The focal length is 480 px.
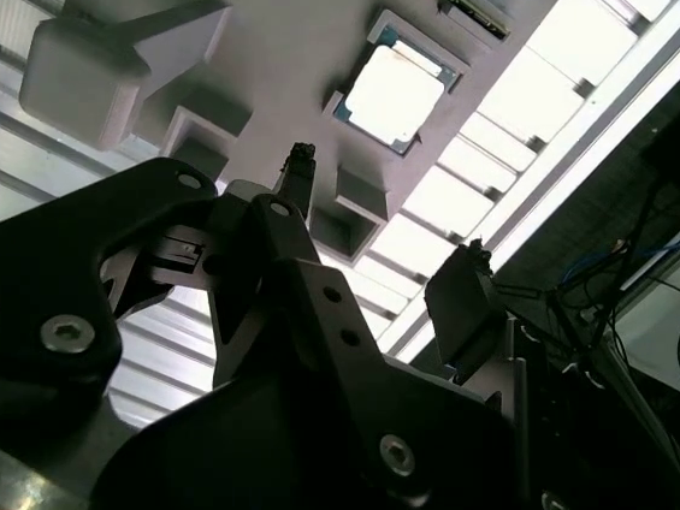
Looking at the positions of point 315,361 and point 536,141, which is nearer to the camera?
point 315,361

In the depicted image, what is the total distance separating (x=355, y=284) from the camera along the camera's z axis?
351 mm

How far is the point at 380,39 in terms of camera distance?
0.24 meters

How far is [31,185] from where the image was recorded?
31.5cm

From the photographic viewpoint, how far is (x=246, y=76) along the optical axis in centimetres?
26.7

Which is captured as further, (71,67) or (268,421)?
(71,67)

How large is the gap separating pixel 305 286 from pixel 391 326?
293 millimetres

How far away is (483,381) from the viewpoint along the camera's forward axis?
0.11 metres

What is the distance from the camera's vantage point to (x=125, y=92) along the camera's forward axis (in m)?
0.14

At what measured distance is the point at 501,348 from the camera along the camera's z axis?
117mm

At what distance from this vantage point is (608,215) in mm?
1243

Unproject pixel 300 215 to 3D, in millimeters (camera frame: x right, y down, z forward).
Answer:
(-9, -9, 114)

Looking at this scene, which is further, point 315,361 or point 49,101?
point 49,101

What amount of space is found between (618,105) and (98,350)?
305 millimetres

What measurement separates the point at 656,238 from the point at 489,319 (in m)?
1.28

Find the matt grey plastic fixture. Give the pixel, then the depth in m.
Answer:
(287, 39), 0.256 m

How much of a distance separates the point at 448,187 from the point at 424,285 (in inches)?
3.15

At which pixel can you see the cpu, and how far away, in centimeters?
[394, 92], 25.4 centimeters

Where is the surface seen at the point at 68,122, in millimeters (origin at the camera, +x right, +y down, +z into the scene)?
(-80, -39, 141)
